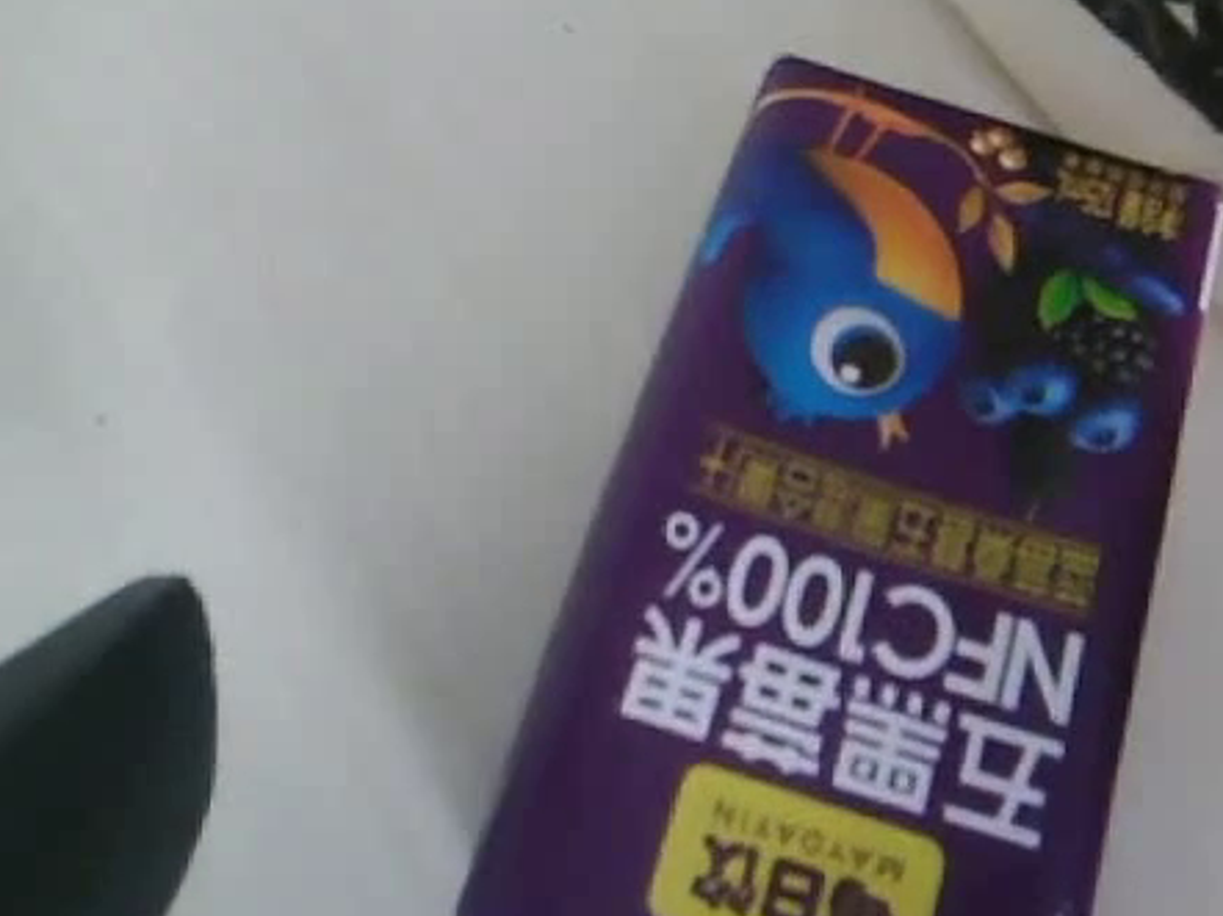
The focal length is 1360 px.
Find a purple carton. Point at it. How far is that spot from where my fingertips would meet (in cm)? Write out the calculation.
Where the fingertips would meet: at (776, 668), depth ≈ 12.0 cm
Purple carton: at (872, 560), depth ≈ 11.8 cm
Ahead = object depth - fingertip depth = 11.8 - 12.0 = -0.2 cm
Right of the fingertips ≈ 0.8 cm
Down from the fingertips ≈ -1.0 cm
Total distance = √(ahead² + right² + down²) = √((-0.2)² + 0.8² + (-1.0)²) = 1.3 cm
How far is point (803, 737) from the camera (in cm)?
11.3
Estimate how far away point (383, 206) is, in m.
0.164
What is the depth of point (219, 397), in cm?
15.4
